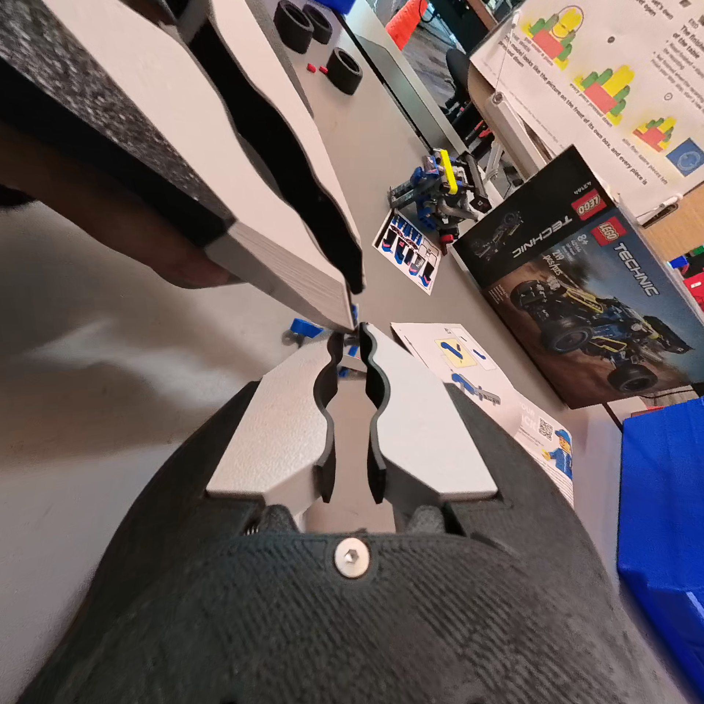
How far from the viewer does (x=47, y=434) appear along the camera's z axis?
11.7 centimetres

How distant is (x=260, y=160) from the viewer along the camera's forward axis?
4.08 inches

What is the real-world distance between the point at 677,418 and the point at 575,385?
184 mm

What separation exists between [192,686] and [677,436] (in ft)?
1.806

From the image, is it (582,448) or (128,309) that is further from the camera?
(582,448)

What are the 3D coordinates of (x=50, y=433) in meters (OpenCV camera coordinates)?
(-0.120, 0.032, 0.118)

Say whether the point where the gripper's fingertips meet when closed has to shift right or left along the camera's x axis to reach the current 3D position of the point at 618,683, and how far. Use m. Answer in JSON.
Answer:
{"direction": "right", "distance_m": 0.034}

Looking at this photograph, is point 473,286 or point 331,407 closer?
point 331,407

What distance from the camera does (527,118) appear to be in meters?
0.351

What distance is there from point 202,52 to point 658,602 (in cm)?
47.9

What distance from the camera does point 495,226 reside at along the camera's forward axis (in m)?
0.329

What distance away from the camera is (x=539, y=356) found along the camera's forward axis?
36.3cm

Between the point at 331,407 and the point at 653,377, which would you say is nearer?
the point at 331,407

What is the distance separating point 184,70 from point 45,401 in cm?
13.3

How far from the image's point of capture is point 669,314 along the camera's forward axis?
10.83 inches

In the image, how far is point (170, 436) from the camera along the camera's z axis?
0.456 feet

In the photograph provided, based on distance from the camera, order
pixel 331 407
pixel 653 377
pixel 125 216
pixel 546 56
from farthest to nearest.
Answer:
pixel 546 56
pixel 653 377
pixel 331 407
pixel 125 216

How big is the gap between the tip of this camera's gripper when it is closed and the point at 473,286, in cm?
27.0

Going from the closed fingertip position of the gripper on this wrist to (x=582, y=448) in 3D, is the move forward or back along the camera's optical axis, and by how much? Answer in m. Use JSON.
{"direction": "forward", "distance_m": 0.205}

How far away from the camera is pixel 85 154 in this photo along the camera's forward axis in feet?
0.174

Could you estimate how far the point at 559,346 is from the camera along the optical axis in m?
0.343

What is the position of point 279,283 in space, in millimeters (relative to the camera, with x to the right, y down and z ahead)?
(-22, -20, 89)

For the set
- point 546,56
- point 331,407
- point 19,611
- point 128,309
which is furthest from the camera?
point 546,56

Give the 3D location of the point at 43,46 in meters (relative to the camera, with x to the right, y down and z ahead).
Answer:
(-0.047, -0.047, 0.045)

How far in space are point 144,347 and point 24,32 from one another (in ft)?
0.413

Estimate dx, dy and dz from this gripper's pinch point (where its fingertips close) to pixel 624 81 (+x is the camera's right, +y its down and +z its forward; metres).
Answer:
(0.296, -0.280, 0.168)

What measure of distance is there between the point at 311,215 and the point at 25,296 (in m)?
0.132
